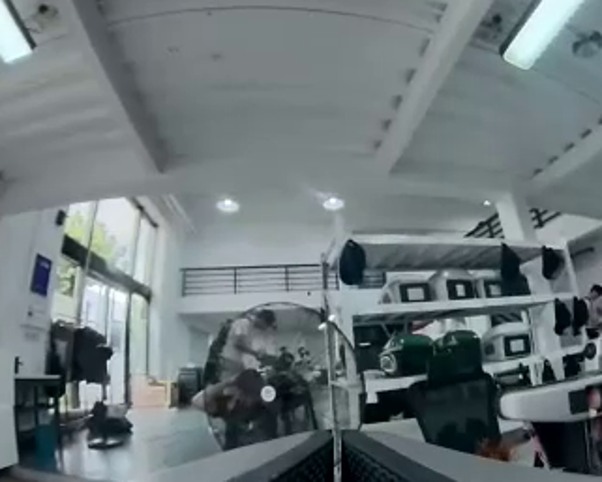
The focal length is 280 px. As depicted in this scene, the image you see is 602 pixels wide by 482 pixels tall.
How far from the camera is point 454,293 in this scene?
169.9 centimetres

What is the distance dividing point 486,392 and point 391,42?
7.028 ft

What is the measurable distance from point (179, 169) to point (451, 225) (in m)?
6.820

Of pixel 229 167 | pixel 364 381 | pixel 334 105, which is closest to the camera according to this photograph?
pixel 364 381

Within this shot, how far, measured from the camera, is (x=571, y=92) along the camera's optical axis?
1.620 metres

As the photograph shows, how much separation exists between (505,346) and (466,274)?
57.1 centimetres

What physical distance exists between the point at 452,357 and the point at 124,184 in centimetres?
283.2

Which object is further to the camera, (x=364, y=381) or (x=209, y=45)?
(x=209, y=45)

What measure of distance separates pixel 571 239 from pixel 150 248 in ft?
30.447

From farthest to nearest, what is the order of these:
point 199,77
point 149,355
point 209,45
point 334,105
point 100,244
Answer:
1. point 149,355
2. point 100,244
3. point 334,105
4. point 199,77
5. point 209,45

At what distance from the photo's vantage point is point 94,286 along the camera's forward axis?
451.6 cm

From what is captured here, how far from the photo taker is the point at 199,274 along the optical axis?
8.006 m

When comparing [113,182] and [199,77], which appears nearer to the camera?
[199,77]

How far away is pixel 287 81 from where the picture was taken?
1.870 meters

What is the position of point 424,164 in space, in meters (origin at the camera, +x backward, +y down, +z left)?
(-2.660, -0.794, -1.203)

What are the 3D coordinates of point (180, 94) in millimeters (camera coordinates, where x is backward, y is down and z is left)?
(-1889, -1037, 843)

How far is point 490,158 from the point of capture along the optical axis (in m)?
2.535

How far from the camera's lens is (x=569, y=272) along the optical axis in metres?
1.752

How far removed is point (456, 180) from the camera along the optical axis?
262.2 centimetres

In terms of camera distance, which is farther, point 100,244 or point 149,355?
point 149,355

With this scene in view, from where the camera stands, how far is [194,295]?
25.408ft

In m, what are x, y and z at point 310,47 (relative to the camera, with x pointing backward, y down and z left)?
(-1.638, -1.199, -0.034)

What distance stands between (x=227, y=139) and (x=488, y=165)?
2579 millimetres
